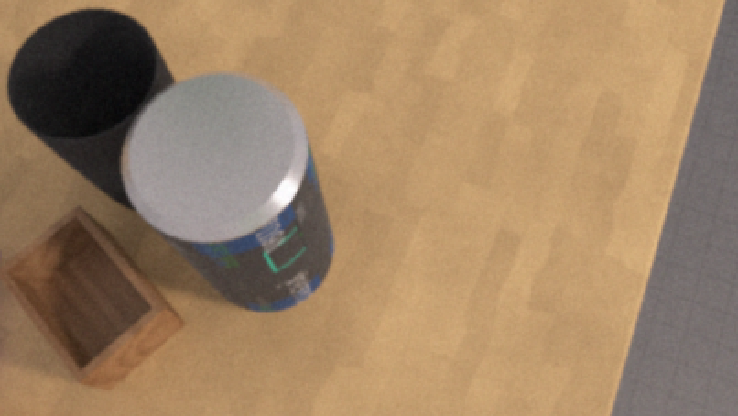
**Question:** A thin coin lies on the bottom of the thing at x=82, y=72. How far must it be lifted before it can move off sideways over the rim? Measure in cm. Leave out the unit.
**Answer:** 8.6

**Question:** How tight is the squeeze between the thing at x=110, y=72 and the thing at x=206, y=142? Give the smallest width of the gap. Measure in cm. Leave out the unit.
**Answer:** 1.9

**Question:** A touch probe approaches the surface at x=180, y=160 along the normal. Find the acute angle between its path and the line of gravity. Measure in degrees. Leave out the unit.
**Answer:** 0

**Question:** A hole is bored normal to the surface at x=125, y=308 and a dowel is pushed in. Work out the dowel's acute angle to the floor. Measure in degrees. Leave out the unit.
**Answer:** 90

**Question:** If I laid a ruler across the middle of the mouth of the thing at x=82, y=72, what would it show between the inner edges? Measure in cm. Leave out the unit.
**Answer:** 6.3

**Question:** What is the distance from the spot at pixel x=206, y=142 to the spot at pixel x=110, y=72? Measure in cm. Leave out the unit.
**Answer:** 13.3

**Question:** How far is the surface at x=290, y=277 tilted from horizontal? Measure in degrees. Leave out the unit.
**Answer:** 90

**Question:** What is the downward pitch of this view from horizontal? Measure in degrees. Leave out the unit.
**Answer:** 69

